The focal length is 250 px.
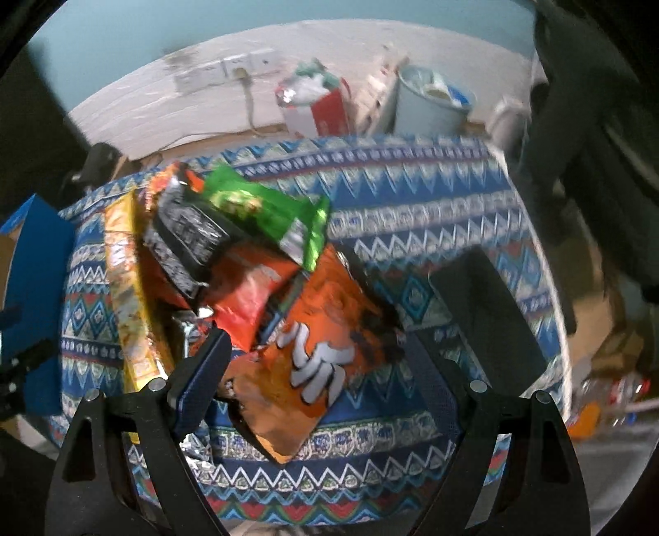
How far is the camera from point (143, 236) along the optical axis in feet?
0.649

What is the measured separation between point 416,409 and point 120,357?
1.022ft

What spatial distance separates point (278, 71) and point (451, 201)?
2.216 feet

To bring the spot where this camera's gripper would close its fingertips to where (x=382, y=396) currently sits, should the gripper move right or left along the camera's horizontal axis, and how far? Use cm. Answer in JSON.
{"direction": "right", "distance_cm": 5.4}

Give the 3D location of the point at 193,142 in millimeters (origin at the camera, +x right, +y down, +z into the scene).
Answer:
(-481, -476, 807)

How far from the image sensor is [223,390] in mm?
167

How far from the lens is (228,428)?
18.4cm

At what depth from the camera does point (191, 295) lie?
17.9cm

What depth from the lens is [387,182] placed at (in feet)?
0.885

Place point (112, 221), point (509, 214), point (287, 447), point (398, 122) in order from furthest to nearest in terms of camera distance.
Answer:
point (398, 122)
point (509, 214)
point (112, 221)
point (287, 447)

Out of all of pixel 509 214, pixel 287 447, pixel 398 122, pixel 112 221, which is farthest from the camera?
pixel 398 122

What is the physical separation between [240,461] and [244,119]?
924 mm

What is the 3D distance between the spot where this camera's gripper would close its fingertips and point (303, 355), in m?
0.033

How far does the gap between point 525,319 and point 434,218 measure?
15.3 cm

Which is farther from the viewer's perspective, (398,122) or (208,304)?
(398,122)

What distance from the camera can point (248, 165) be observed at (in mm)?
277

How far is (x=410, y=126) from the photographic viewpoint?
628 millimetres

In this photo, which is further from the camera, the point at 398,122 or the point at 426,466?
the point at 398,122

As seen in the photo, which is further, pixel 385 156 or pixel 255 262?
pixel 385 156

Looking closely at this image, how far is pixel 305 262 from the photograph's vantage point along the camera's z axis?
0.232 meters

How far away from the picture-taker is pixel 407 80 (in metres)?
0.532

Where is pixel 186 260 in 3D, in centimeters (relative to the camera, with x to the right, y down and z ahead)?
(-10.0, -0.4, 17.5)

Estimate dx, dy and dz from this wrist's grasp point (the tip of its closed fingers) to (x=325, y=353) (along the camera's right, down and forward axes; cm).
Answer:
(0.3, 1.8, 2.3)

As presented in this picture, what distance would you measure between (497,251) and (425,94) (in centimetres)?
49.6

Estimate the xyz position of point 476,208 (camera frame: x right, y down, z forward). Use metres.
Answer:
(0.184, -0.068, 0.251)

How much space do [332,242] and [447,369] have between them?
192 millimetres

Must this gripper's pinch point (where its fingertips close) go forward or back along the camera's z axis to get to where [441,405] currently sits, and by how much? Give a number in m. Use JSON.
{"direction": "back", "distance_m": 0.060}
